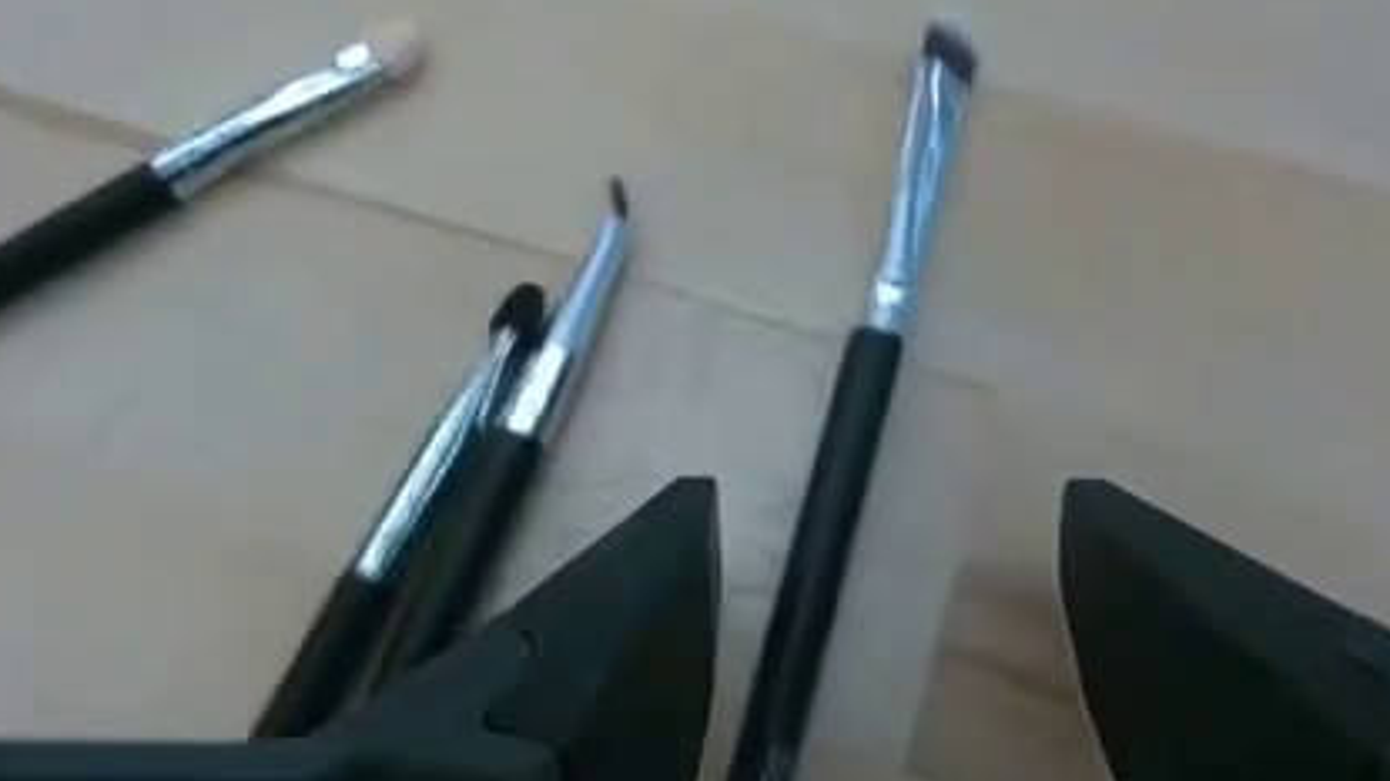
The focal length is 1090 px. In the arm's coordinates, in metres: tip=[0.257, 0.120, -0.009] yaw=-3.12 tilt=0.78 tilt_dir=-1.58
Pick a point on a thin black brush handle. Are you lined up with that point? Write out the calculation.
Thin black brush handle: at (788, 675)
Spot straight below the gripper: (879, 536)
Offset right in the image ≈ -0.010 m
Offset up in the image ≈ -0.015 m
Image right, in the arm's axes = (cos(yaw), sin(yaw)) = (cos(-3.12), sin(-3.12)) = (-1.000, -0.022)
Image up, in the arm's axes = (-sin(yaw), cos(yaw)) = (0.022, -1.000)
Move = offset right × image right + offset up × image up = -0.010 × (-1.000, -0.022) + (-0.015) × (0.022, -1.000) = (0.010, 0.015) m
Goal = tip + move = (0.257, 0.120) + (0.010, 0.015) = (0.267, 0.135) m
Distance to move = √(0.010² + 0.015²) = 0.018 m
Lined up (within 0.02 m)? 0.018 < 0.02, so yes
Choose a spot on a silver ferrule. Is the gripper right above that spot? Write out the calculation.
Silver ferrule: at (936, 85)
Spot straight below the gripper: (879, 536)
Offset right in the image ≈ 0.009 m
Offset up in the image ≈ 0.061 m
Image right, in the arm's axes = (cos(yaw), sin(yaw)) = (cos(-3.12), sin(-3.12)) = (-1.000, -0.022)
Image up, in the arm's axes = (-sin(yaw), cos(yaw)) = (0.022, -1.000)
Move = offset right × image right + offset up × image up = 0.009 × (-1.000, -0.022) + 0.061 × (0.022, -1.000) = (-0.008, -0.061) m
Goal = tip + move = (0.257, 0.120) + (-0.008, -0.061) = (0.249, 0.059) m
Distance to move = √((-0.008)² + (-0.061)²) = 0.062 m
Lined up (within 0.02 m)? 0.062 ≥ 0.02, so no
